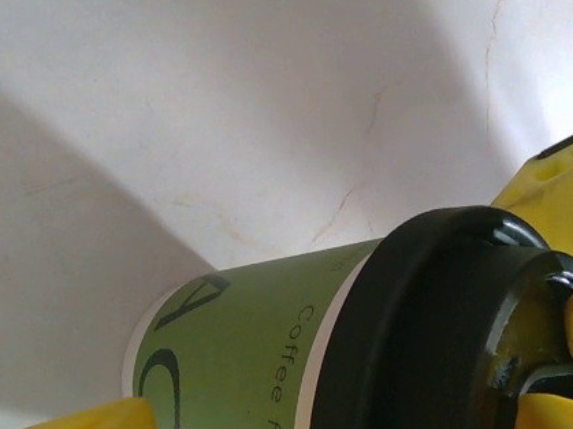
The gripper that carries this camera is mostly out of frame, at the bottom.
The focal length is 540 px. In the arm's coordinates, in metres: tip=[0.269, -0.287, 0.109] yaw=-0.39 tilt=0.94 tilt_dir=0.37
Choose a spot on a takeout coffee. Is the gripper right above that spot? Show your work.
Takeout coffee: pixel (246, 390)
Where the gripper would land: (331, 424)
Error right in the image ≈ -0.003 m
Error up in the image ≈ 0.004 m
Image right, in the arm's axes = (cos(yaw), sin(yaw)) = (cos(-0.39), sin(-0.39)) = (0.925, -0.380)
Image up, in the arm's axes = (-sin(yaw), cos(yaw)) = (0.380, 0.925)
Move = error right × image right + error up × image up = -0.003 × (0.925, -0.380) + 0.004 × (0.380, 0.925) = (-0.001, 0.005) m
Target = tip + move = (0.269, -0.287) + (-0.001, 0.005) = (0.268, -0.282) m
Distance to move = √((-0.001)² + 0.005²) = 0.005 m
Lined up (within 0.02 m)? 0.005 < 0.02, so yes
